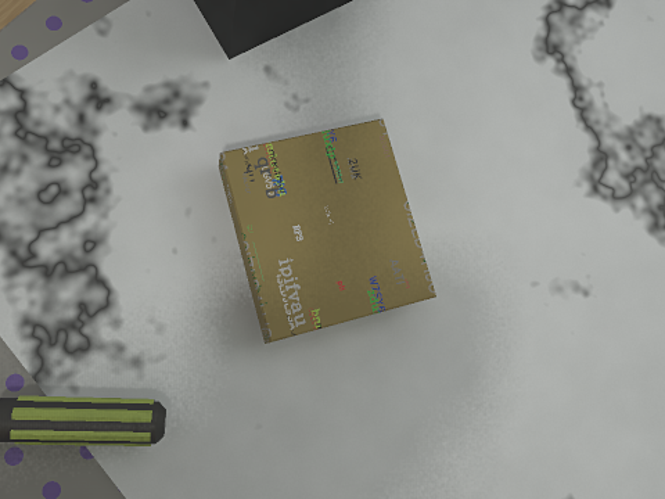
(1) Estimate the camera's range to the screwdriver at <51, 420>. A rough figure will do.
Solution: approx. 23 centimeters
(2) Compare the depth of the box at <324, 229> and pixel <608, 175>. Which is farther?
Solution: pixel <608, 175>
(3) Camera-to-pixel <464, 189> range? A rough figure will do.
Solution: approx. 31 centimeters
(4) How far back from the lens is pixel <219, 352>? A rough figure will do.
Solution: approx. 27 centimeters
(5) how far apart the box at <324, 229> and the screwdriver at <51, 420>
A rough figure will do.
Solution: approx. 13 centimeters
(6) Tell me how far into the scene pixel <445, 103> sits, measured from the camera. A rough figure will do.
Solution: approx. 31 centimeters
